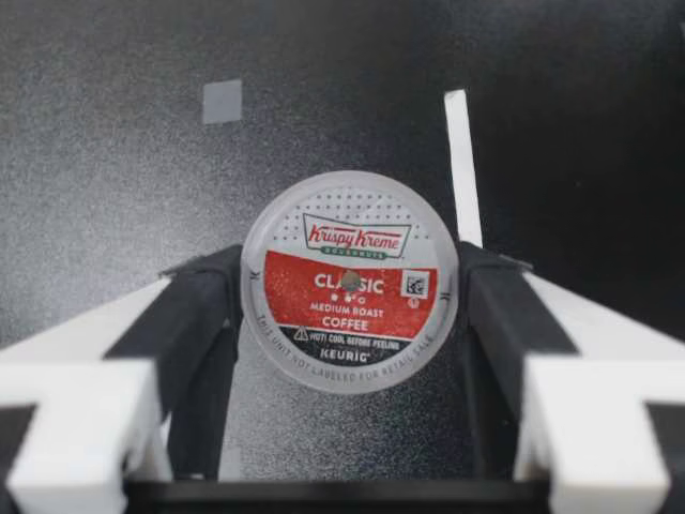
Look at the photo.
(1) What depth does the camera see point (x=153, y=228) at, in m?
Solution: 0.297
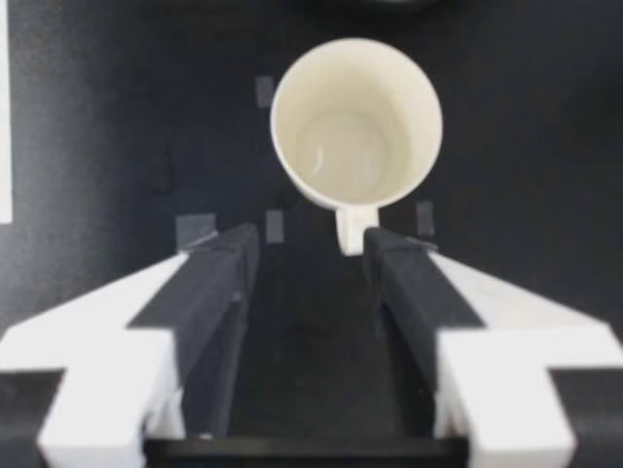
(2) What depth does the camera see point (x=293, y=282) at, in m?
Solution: 0.363
